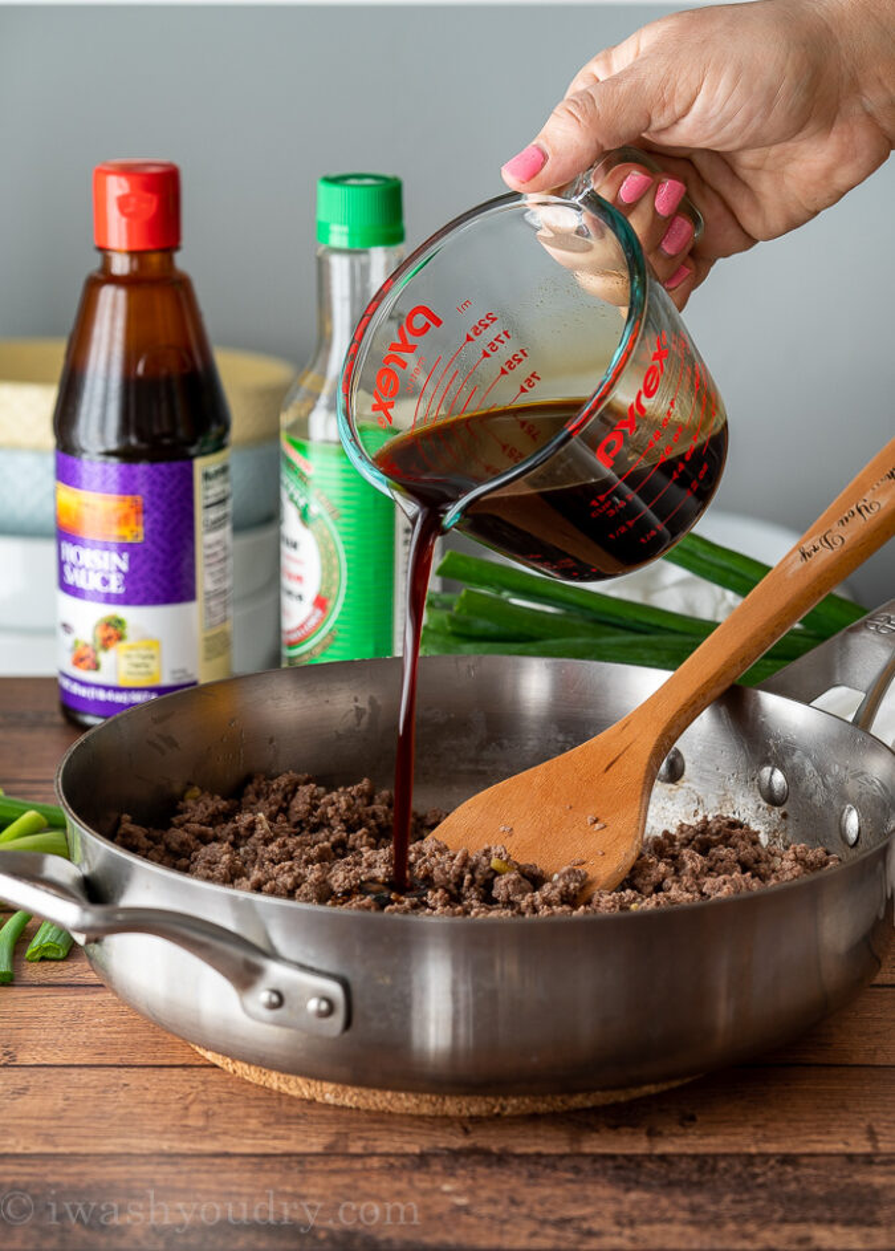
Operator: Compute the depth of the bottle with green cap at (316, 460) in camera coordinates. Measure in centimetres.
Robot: 93.0 centimetres.
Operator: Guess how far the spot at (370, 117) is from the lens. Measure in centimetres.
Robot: 112.3 centimetres.
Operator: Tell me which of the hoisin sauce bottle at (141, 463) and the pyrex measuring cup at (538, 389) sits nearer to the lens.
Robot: The pyrex measuring cup.
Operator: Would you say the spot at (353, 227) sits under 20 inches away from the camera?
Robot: No.
